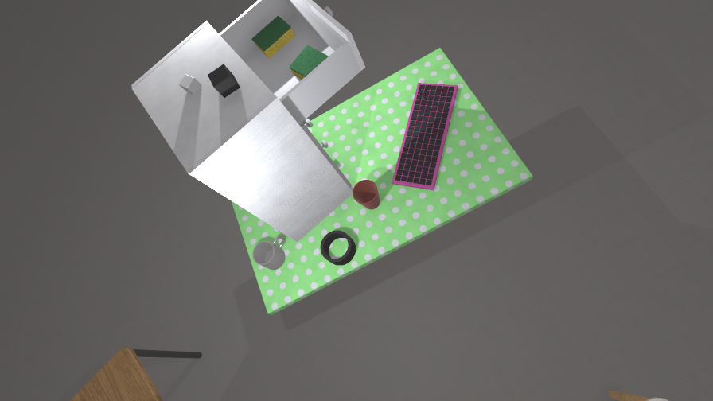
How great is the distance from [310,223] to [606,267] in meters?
1.175

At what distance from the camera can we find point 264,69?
1081 millimetres

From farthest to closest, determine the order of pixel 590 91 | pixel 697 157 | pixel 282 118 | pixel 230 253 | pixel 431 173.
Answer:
pixel 230 253 > pixel 590 91 > pixel 697 157 > pixel 431 173 > pixel 282 118

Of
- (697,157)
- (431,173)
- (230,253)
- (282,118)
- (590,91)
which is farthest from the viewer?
(230,253)

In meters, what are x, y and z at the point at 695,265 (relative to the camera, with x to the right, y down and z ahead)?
(1.247, 0.238, 1.581)

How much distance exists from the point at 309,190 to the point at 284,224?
130 mm

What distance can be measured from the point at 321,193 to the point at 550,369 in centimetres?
110.7

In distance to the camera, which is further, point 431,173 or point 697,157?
point 697,157

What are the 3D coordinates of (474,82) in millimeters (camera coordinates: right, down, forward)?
(578, -578, 2104)

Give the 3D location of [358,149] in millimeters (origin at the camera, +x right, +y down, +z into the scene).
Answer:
(6, -167, 1399)

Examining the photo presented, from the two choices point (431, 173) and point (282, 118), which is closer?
point (282, 118)

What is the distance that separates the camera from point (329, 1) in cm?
256.8

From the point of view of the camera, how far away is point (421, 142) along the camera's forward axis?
132.4cm

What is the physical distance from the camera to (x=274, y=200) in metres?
1.114

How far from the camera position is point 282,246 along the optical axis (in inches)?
53.33

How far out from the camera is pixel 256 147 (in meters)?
0.933

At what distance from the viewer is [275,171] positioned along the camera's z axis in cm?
103.1

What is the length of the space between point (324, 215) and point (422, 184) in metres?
0.316

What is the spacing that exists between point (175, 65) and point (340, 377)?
137.3 cm

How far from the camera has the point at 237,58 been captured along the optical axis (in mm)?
940

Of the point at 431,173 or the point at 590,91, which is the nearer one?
the point at 431,173

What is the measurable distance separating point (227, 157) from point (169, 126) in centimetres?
15.4

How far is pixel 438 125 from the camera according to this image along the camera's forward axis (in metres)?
1.327
